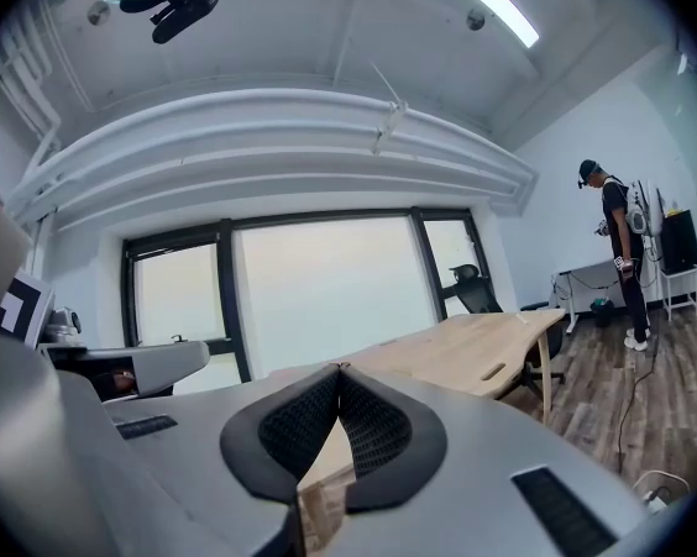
What's the distance to the spot at column 365, row 126 from the camera position? No need to be exact. Tell me briefly. The spot at column 365, row 126 sits about 0.9 m away.
Can you tell me whether the spot at column 472, row 154 or the spot at column 380, row 122 is closer to the camera? Tell me briefly. The spot at column 380, row 122 is closer to the camera.
Which of the spot at column 195, row 243 or the spot at column 392, row 320 is the shorter distance from the camera? Tell me briefly. The spot at column 195, row 243, by the look of it.
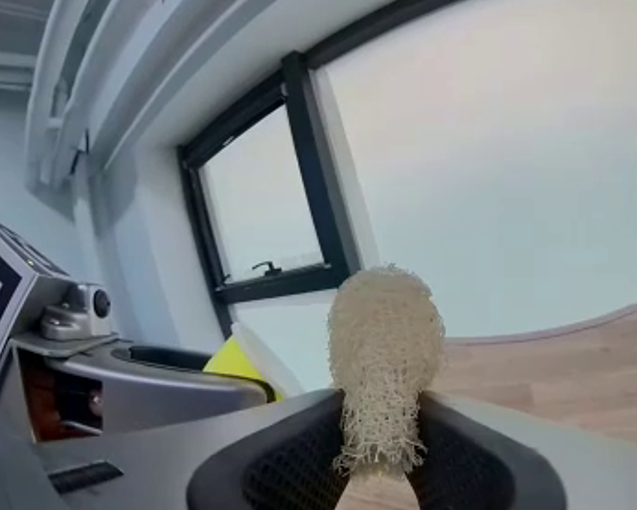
What's the distance to the spot at column 468, row 109 from the camera position? No need to be exact. Tell me briefly. The spot at column 468, row 109 sits about 0.7 m away.
Can you tell me whether the spot at column 512, row 472 or the spot at column 247, row 354 is closer to the camera? Tell me briefly. The spot at column 512, row 472 is closer to the camera.
Which of the spot at column 321, row 205 or the spot at column 584, row 164 is the shorter distance from the camera? Tell me briefly. The spot at column 584, row 164, by the look of it.
